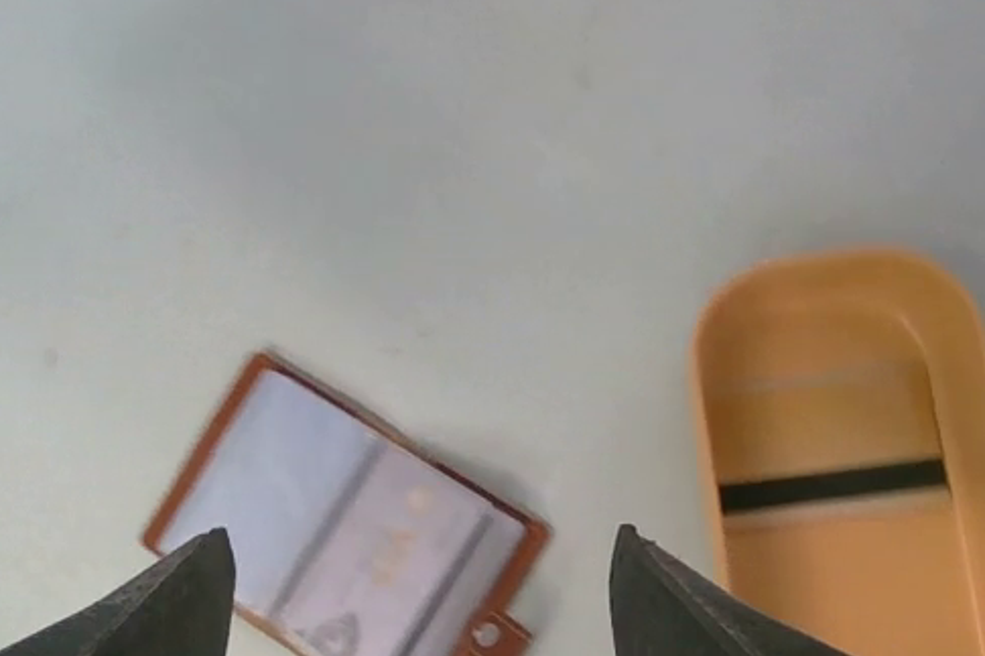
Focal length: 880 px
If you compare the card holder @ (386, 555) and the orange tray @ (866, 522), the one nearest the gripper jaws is the card holder.
